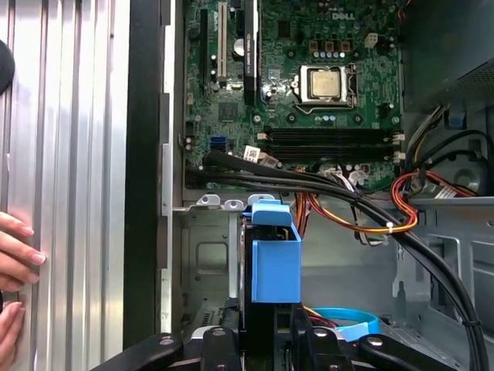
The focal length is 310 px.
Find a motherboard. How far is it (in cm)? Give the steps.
Location: (292, 80)
Endpoints: (186, 94), (399, 94)
Span in the image = 399 - 186 = 213 px
Physical span ~ 24.1 cm
Depth = focal length * physical span / span in the image = 310 * 24.1 / 213 = 35.1 cm
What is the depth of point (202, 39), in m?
0.342
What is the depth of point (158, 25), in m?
0.186
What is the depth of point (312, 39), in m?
0.347
